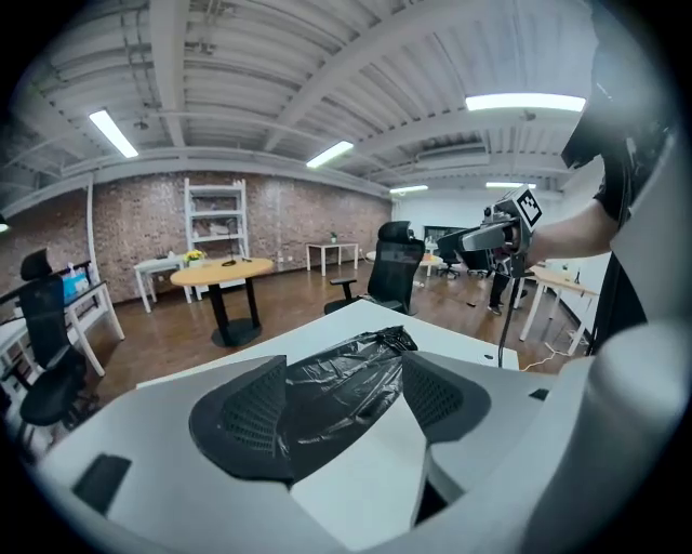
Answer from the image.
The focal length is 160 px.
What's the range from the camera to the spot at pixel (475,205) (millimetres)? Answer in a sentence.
From where the picture was taken, the spot at pixel (475,205) is about 4243 mm away.

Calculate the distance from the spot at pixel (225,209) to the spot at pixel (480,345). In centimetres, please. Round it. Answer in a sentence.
The distance of the spot at pixel (225,209) from the spot at pixel (480,345) is about 397 cm.

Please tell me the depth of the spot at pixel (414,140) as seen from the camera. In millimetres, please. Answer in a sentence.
The camera sees the spot at pixel (414,140) at a depth of 2325 mm.

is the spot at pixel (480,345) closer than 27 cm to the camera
no

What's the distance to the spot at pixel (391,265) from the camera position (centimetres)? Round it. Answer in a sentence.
Measured from the camera, the spot at pixel (391,265) is 127 cm away.

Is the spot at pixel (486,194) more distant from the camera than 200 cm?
yes

